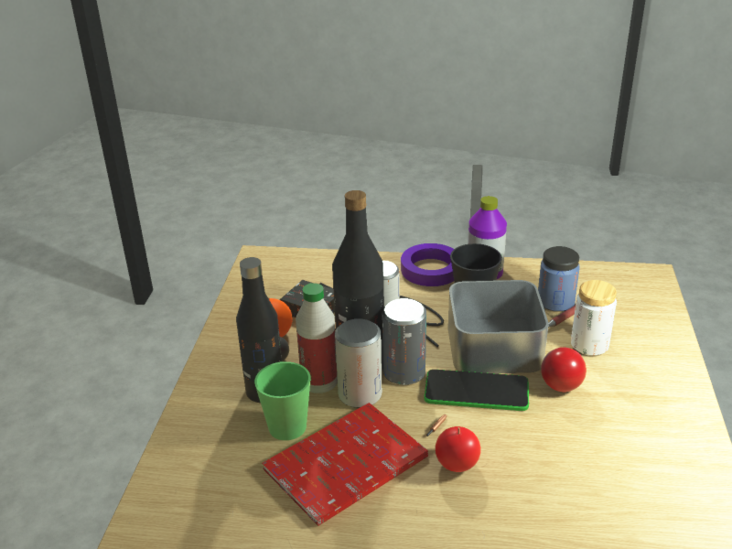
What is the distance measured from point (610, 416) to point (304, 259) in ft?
2.148

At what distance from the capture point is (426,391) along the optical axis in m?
1.271

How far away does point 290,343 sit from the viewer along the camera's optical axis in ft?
4.565

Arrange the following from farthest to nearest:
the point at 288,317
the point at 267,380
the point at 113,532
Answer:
the point at 288,317 > the point at 267,380 > the point at 113,532

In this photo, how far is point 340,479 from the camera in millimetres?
1122

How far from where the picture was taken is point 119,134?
251.2 centimetres

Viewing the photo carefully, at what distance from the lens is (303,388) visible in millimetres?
1158

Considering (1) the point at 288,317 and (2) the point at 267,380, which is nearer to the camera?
(2) the point at 267,380

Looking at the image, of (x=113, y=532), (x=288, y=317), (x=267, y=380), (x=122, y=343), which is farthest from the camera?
(x=122, y=343)

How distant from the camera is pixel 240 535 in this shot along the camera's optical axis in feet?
3.484

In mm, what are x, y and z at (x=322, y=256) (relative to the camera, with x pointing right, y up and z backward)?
(-83, 34, -1618)

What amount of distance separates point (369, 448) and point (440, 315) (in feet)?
1.151

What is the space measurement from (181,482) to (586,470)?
1.799 ft

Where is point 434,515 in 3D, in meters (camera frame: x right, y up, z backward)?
(0.087, -0.309, -1.081)

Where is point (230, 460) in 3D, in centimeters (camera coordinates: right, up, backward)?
(-18.9, -25.9, -117.1)

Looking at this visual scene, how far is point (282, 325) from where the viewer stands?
136.8 cm

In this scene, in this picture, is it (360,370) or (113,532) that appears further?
(360,370)

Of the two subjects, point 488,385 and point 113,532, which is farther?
point 488,385

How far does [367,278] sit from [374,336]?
8.4 centimetres

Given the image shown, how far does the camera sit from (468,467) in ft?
3.672

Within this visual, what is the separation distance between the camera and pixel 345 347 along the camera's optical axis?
119.4 cm

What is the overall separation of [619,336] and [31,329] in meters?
1.968

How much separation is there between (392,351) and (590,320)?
0.313 meters
